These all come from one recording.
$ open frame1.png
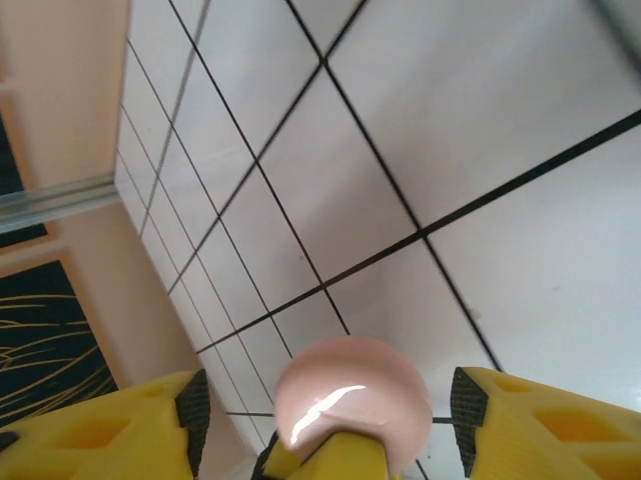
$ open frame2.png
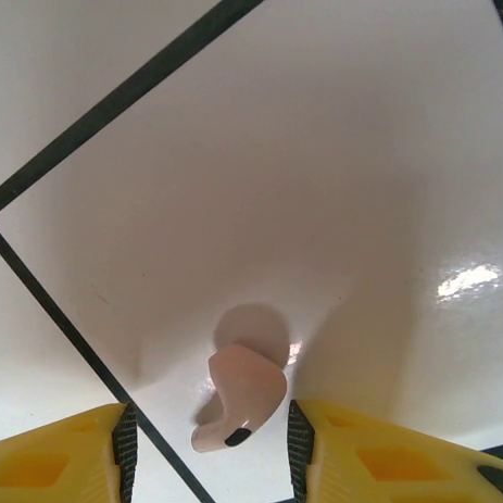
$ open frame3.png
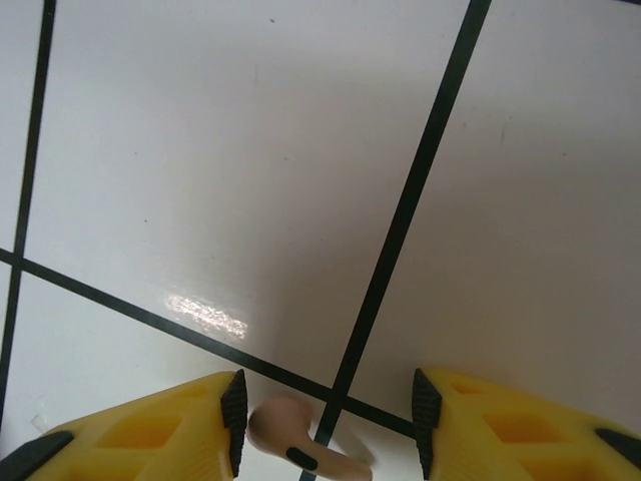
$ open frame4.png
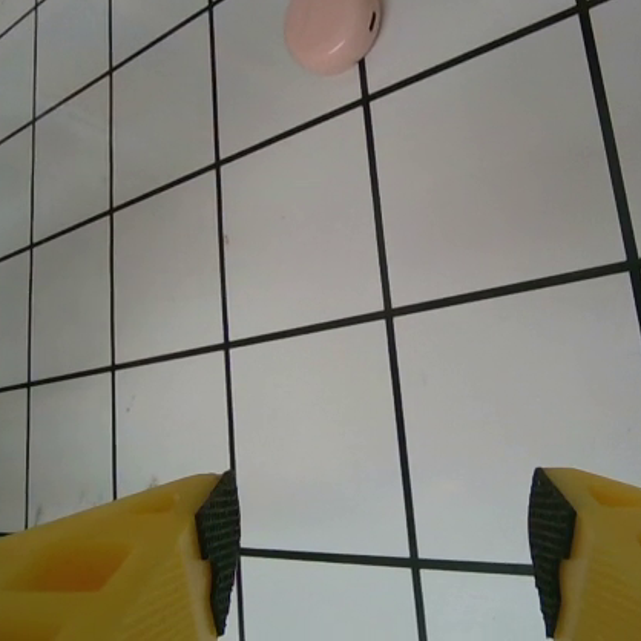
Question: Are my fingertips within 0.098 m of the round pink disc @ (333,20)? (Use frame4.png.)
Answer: no

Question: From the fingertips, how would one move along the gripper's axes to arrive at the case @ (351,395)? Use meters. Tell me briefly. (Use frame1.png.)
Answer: Approximately 0.007 m right, 0.016 m down and 0.013 m forward.

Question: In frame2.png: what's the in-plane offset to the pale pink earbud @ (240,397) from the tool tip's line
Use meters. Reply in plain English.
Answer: 0.006 m right and 0.009 m up to line up with the pale pink earbud @ (240,397).

